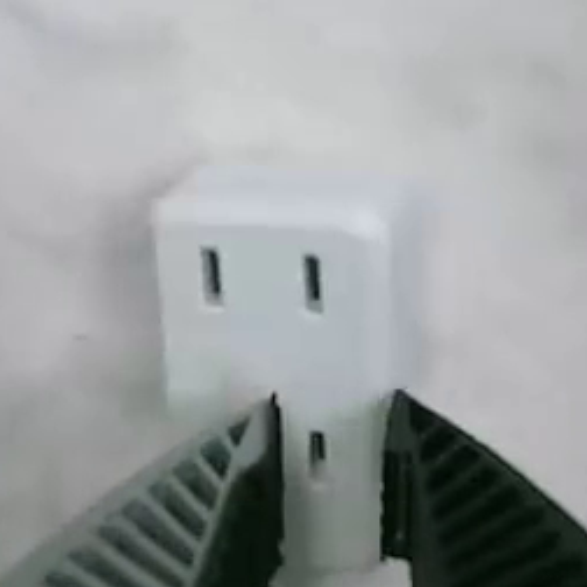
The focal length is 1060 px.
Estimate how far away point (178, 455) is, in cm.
11.7
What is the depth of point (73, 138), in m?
0.12
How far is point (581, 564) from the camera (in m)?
0.10
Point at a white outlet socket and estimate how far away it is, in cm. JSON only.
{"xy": [285, 276], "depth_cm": 12.2}
